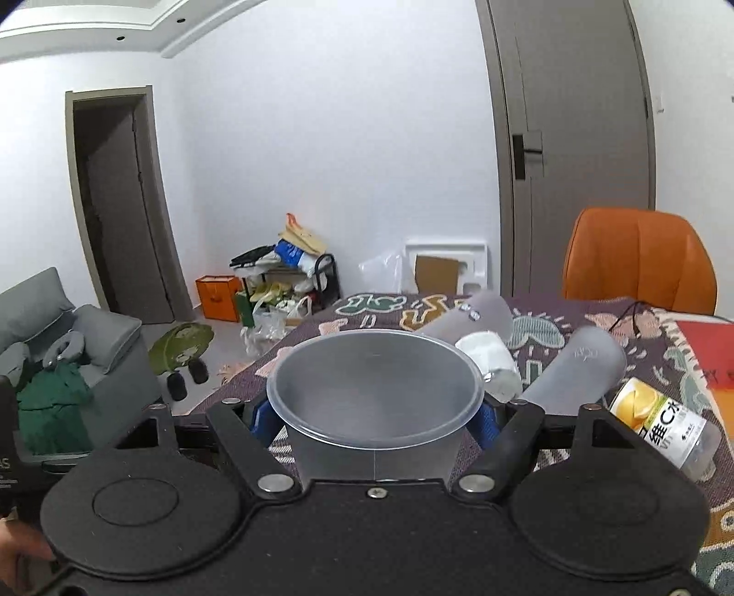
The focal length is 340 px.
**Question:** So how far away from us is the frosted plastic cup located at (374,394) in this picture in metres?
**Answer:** In this image, the depth of the frosted plastic cup located at (374,394) is roughly 0.14 m.

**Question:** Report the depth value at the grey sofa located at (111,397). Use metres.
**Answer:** In camera coordinates, the grey sofa located at (111,397) has a depth of 1.10 m.

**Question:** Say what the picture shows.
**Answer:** The picture shows a black gripper holding a clear plastic cup near a cloth-covered table with containers lying on it, in a white-walled room.

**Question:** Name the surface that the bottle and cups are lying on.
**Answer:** They are lying on a table covered with a dark, multicoloured patterned cloth.

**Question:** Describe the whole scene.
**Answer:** A black gripper holds a translucent plastic cup upright in front of a table with a patterned cloth, where frosted cups, a white container and a bottle with a yellow and white label lie on their sides. An orange chair stands at the right of the table, and a grey sofa is at the left of the room. Behind them are white walls, two grey-brown doors and a cluttered rack with bags and other items.

